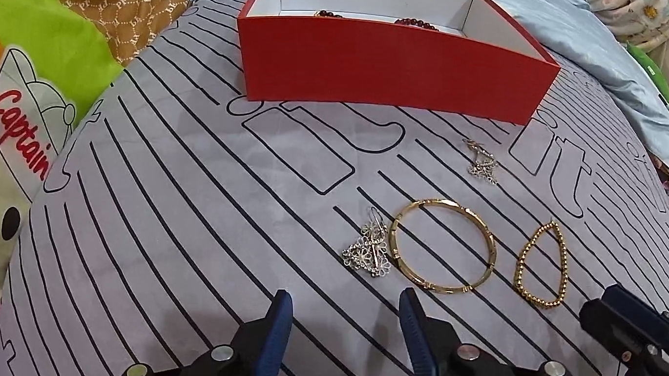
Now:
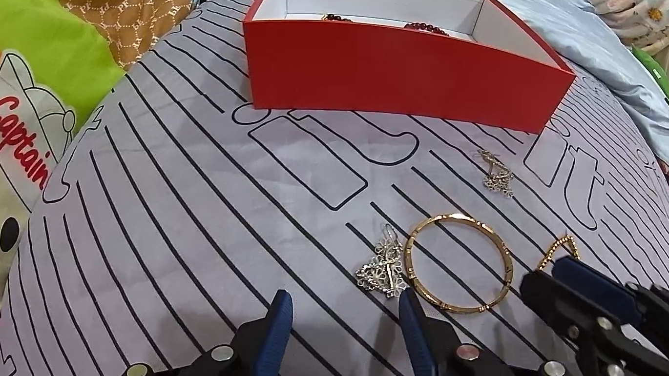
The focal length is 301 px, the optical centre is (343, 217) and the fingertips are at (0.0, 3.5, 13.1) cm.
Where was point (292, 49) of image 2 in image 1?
[285, 44]
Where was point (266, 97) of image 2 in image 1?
[260, 90]
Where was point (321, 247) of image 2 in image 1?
[310, 229]
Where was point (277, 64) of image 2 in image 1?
[270, 58]
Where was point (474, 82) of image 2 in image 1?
[460, 74]
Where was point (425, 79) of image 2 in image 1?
[412, 71]
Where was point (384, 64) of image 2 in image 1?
[373, 57]
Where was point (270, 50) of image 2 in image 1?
[264, 46]
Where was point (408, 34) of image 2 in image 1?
[398, 30]
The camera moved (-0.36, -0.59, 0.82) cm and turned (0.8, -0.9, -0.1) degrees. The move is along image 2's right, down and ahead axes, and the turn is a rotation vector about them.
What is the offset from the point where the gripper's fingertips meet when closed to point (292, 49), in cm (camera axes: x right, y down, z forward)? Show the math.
Match in image 1: (285, 44)
Lens distortion: too large to triangulate
Depth by eye: about 14.9 cm
Right of the camera: about -2.9 cm
Down from the camera: about -9.5 cm
Offset = (right, down, depth) - fingertips = (-2.9, -9.5, 14.9) - (0.0, 3.5, 13.1) = (-2.9, -13.0, 1.8) cm
Between the fingers? no
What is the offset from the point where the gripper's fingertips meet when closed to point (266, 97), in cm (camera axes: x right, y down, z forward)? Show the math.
Match in image 1: (260, 90)
Lens distortion: too large to triangulate
Depth by eye: about 17.9 cm
Right of the camera: about -5.0 cm
Down from the camera: about -7.8 cm
Offset = (right, down, depth) - fingertips = (-5.0, -7.8, 17.9) - (0.0, 3.5, 13.1) = (-5.0, -11.3, 4.8) cm
Between the fingers? no
